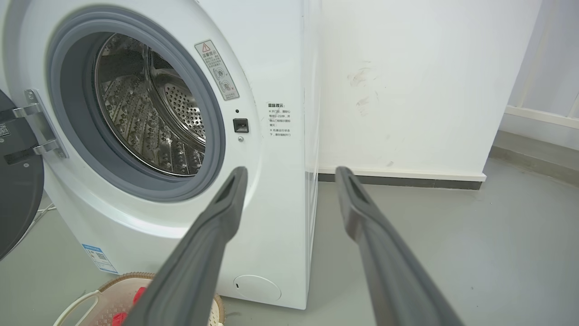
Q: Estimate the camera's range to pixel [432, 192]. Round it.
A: Roughly 94 centimeters.
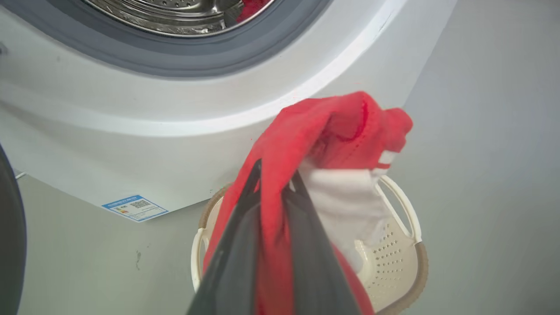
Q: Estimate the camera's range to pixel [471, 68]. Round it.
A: Roughly 67 centimeters.
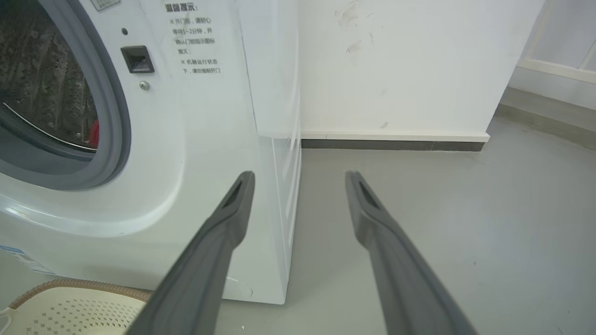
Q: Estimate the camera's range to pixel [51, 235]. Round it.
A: Roughly 37 centimeters.
